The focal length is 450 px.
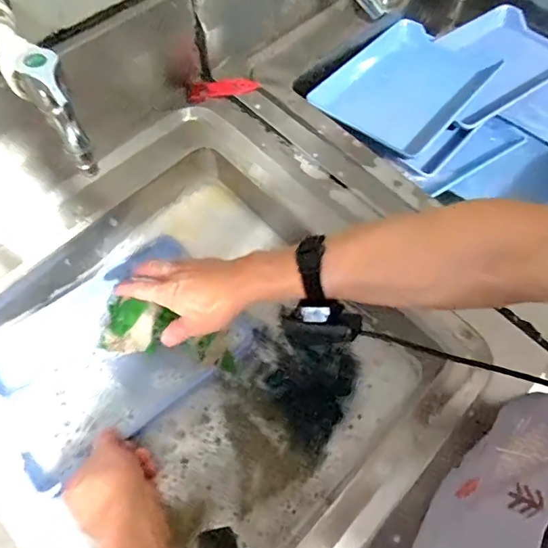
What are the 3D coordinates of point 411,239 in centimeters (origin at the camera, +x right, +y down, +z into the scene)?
(11.3, -2.9, 36.1)

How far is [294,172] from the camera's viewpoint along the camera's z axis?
0.568 meters

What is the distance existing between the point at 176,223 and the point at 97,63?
0.955ft

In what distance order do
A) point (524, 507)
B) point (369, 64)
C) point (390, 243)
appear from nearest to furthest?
point (524, 507) → point (390, 243) → point (369, 64)

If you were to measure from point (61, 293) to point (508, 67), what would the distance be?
0.859 m

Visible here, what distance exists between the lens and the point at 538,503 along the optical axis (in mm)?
233

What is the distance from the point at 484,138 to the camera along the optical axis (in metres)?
0.720

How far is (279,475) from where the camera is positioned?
548 mm

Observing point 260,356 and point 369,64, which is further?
point 369,64

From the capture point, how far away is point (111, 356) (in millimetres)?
570

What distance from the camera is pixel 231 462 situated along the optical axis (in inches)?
21.65

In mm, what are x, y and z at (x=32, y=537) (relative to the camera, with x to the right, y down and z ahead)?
(-255, 277, 495)

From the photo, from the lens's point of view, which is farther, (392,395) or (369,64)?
(369,64)

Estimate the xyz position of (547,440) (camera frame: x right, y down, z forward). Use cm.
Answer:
(16.1, 9.7, 26.6)

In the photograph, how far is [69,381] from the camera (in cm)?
55.6

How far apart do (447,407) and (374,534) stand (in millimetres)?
148

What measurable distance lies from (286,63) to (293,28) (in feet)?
0.200

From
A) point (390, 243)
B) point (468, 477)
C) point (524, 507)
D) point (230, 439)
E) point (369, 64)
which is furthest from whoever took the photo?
point (369, 64)

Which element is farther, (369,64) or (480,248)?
(369,64)

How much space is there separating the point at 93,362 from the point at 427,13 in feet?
2.989

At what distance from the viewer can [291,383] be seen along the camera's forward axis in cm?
59.6

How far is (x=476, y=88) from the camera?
75.9cm

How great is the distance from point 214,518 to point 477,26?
894 mm
